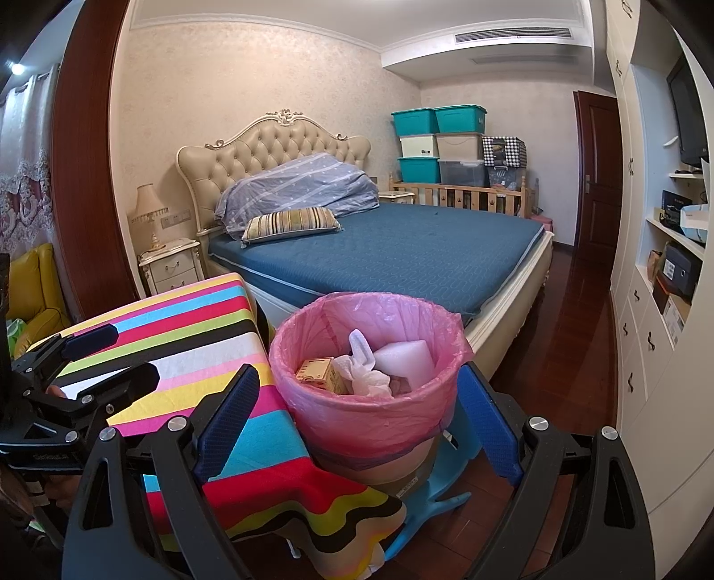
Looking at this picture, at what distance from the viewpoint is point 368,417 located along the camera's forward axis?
22.7 cm

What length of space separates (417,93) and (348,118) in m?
1.682

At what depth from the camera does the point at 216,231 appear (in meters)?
1.899

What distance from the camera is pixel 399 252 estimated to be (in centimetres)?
108.3

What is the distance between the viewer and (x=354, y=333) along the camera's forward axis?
38.2 cm

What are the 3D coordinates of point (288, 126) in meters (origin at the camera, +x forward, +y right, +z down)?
(2.129, -0.654, -1.536)

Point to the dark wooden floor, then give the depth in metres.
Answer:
(576, 339), 1.359 metres

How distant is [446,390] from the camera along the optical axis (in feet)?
0.794

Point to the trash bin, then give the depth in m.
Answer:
[371, 428], 0.231 m

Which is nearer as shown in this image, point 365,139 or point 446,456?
point 446,456

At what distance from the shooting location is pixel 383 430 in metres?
0.232

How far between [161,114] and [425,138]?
2824 mm

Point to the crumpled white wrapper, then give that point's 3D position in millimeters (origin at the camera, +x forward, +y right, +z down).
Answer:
(364, 370), at (349, 6, 100)

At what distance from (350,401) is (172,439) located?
18.3 centimetres

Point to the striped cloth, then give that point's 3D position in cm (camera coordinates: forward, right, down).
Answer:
(188, 348), at (35.5, -26.2, 8.4)

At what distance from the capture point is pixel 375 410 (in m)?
0.225

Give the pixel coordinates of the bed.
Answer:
(402,254)

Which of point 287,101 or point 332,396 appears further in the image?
point 287,101

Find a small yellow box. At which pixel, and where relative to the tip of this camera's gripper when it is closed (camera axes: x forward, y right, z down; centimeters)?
(319, 375), offset (21.0, -5.2, 6.8)

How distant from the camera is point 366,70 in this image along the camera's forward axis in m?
2.642

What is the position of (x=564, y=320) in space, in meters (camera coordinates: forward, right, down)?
(1.570, 1.468, 0.189)

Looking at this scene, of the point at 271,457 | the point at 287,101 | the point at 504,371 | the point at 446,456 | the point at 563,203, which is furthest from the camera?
the point at 563,203

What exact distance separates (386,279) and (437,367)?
540mm
